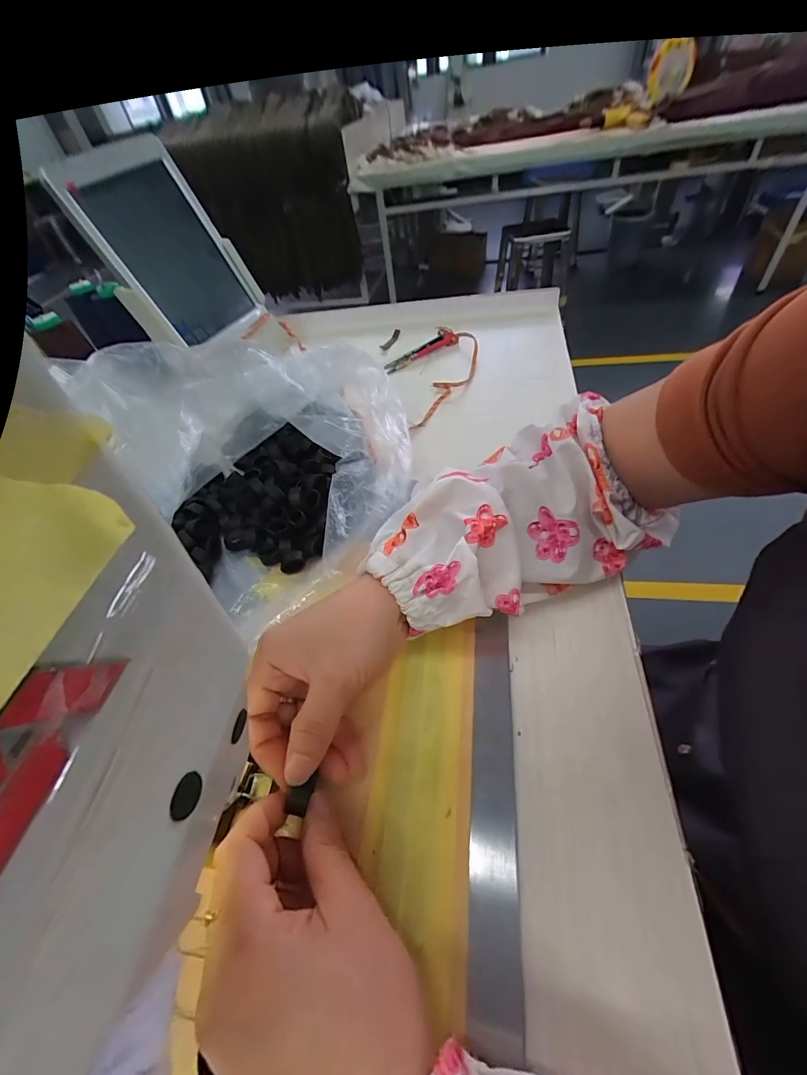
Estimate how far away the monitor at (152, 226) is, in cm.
47.2
